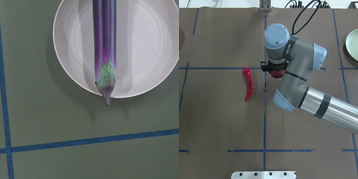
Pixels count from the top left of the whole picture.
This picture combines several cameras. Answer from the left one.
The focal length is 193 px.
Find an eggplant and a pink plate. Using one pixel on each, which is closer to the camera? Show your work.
Eggplant: pixel (104, 37), depth ≈ 32.5 cm
Pink plate: pixel (150, 46), depth ≈ 36.0 cm
Comparison: 32.5 < 36.0
Closer to the camera: eggplant
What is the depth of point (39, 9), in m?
0.367
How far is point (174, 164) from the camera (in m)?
0.356
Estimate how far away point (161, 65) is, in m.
0.353
